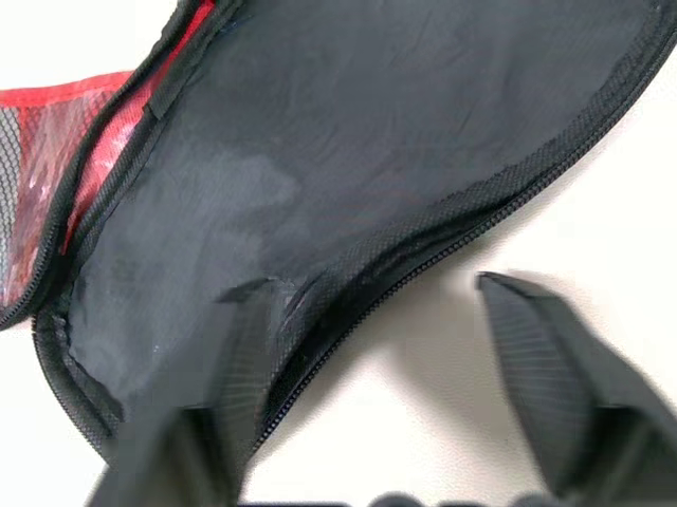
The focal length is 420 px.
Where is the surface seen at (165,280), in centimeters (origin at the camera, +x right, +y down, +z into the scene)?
(-6.5, 1.1, 16.2)

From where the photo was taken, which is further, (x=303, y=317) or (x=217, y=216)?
(x=217, y=216)

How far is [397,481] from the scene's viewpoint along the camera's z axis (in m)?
0.116

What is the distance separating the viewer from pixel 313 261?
130mm

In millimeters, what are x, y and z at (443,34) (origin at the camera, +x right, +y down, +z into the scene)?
(37, -74, 140)

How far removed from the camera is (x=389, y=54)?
14.8cm

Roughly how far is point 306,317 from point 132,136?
0.114 metres

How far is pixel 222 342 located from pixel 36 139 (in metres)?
0.223

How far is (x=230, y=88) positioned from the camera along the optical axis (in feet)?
0.579

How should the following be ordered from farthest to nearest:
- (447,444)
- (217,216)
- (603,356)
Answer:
(217,216) → (447,444) → (603,356)

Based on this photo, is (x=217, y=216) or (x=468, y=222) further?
(x=217, y=216)

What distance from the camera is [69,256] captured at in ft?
0.557

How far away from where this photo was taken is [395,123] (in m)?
0.140

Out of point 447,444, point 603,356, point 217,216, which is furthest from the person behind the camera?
point 217,216

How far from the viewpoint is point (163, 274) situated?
6.45 inches

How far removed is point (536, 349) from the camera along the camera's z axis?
3.05 inches

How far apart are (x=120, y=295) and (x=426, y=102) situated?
140 millimetres

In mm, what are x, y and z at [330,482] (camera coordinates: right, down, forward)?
(-1, 67, 122)

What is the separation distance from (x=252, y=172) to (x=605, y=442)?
0.437 ft

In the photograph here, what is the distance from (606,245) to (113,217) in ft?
0.572

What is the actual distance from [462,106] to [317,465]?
0.119 metres

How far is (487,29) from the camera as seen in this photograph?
13.3 cm

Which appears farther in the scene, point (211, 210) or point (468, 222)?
point (211, 210)
